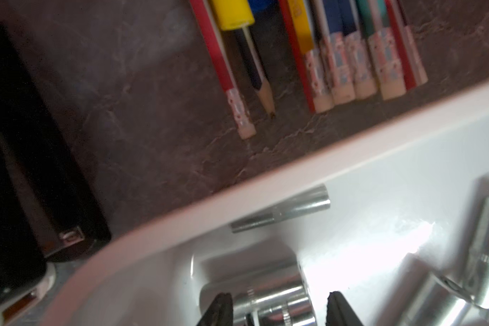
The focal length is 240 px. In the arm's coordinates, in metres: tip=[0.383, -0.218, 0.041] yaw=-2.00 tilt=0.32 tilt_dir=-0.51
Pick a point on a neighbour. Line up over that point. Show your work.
Neighbour: at (272, 293)
Going straight down, the gripper lands at: (278, 285)
Error right in the picture ≈ -0.002 m
Error up in the picture ≈ -0.003 m
Picture right, in the arm's axes = (cos(yaw), sin(yaw)) = (cos(-2.00), sin(-2.00)) = (-0.416, -0.909)
Picture up, in the arm's axes = (-sin(yaw), cos(yaw)) = (0.909, -0.416)
Move = error right × picture right + error up × picture up = -0.002 × (-0.416, -0.909) + (-0.003) × (0.909, -0.416) = (-0.002, 0.003) m
Goal = tip + move = (0.383, -0.218) + (-0.002, 0.003) = (0.381, -0.215) m
Distance to move = √((-0.002)² + 0.003²) = 0.004 m
Lined up before the move (within 0.02 m)? 0.004 < 0.02, so yes
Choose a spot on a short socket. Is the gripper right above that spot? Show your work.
Short socket: at (287, 321)
Going straight down, the gripper lands at: (278, 285)
Error right in the picture ≈ 0.004 m
Error up in the picture ≈ -0.016 m
Picture right, in the arm's axes = (cos(yaw), sin(yaw)) = (cos(-2.00), sin(-2.00)) = (-0.416, -0.909)
Picture up, in the arm's axes = (-sin(yaw), cos(yaw)) = (0.909, -0.416)
Move = error right × picture right + error up × picture up = 0.004 × (-0.416, -0.909) + (-0.016) × (0.909, -0.416) = (-0.016, 0.003) m
Goal = tip + move = (0.383, -0.218) + (-0.016, 0.003) = (0.367, -0.215) m
Distance to move = √((-0.016)² + 0.003²) = 0.016 m
Lined up (within 0.02 m)? 0.016 < 0.02, so yes
